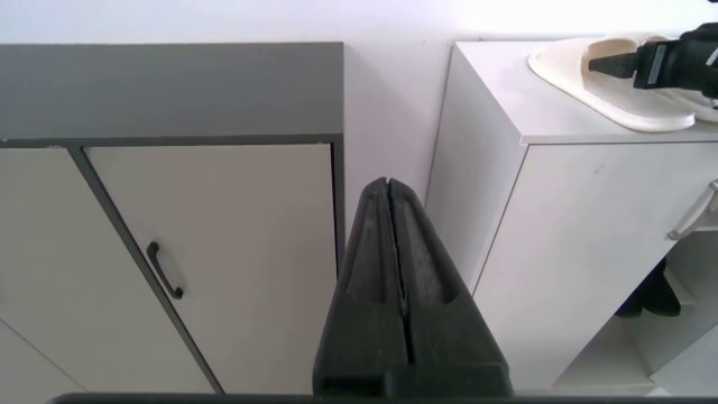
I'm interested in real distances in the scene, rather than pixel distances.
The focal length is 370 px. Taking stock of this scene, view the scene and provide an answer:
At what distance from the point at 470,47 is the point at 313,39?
20.9 centimetres

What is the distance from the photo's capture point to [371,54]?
0.520 metres

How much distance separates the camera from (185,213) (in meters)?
0.362

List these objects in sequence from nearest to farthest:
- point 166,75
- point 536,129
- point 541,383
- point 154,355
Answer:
1. point 536,129
2. point 166,75
3. point 154,355
4. point 541,383

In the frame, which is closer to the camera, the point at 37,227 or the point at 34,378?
the point at 37,227

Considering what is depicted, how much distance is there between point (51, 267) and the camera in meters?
0.422

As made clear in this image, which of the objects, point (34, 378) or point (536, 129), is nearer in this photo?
point (536, 129)

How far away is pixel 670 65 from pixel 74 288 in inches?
25.99

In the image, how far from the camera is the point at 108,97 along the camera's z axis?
1.191ft

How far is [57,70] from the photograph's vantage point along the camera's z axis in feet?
1.357

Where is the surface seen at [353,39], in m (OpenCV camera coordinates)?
(-0.003, -0.228, 0.504)

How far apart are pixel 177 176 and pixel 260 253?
0.118 metres

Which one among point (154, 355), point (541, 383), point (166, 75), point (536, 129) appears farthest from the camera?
point (541, 383)

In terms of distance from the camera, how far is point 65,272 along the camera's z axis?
42.6cm

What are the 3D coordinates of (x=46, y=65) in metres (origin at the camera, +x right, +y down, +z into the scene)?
(-0.356, -0.163, 0.425)

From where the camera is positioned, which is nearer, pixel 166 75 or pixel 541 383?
pixel 166 75

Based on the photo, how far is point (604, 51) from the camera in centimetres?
37.5

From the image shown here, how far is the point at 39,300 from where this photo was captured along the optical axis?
18.40 inches

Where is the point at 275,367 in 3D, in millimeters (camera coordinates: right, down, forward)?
(-130, 258, 595)

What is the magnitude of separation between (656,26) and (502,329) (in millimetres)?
474

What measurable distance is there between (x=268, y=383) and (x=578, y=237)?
533 mm

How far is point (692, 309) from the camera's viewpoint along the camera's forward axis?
636 millimetres

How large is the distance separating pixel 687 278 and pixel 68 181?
0.913 m
